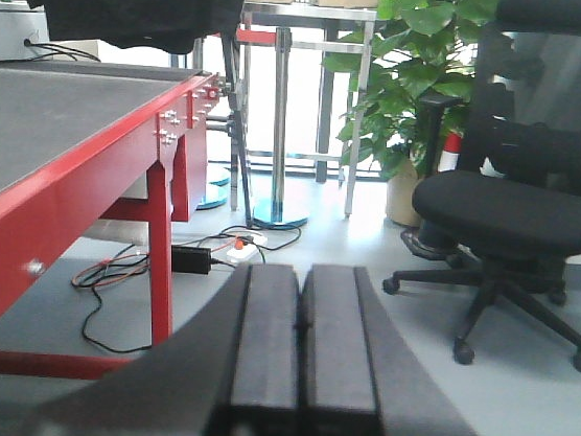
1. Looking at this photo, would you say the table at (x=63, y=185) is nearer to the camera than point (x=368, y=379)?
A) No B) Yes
A
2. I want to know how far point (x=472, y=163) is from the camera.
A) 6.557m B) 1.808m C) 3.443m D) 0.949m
B
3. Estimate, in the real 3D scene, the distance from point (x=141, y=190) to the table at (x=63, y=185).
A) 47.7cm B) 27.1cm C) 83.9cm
A
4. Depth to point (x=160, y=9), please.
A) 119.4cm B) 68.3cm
A
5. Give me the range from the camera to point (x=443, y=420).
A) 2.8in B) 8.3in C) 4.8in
A
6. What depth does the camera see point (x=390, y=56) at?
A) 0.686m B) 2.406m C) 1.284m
B
